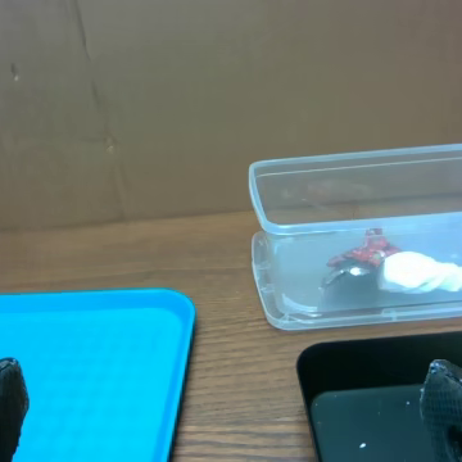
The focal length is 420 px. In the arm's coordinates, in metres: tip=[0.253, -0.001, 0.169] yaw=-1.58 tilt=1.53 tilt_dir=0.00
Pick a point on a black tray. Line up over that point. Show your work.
Black tray: at (361, 376)
Going straight down, the gripper lands: below the picture
Error right in the picture ≈ 0.087 m
Error up in the picture ≈ 0.159 m
Picture right, in the arm's axes = (cos(yaw), sin(yaw)) = (cos(-1.58), sin(-1.58)) = (-0.009, -1.000)
Picture up, in the arm's axes = (-sin(yaw), cos(yaw)) = (1.000, -0.009)
Move = error right * picture right + error up * picture up = 0.087 * (-0.009, -1.000) + 0.159 * (1.000, -0.009) = (0.158, -0.088) m
Target = tip + move = (0.253, -0.001) + (0.158, -0.088) = (0.411, -0.089) m
Length of the move = sqrt(0.158^2 + (-0.088)^2) = 0.181 m
Lined up before moving (within 0.02 m)? 0.181 >= 0.02, so no
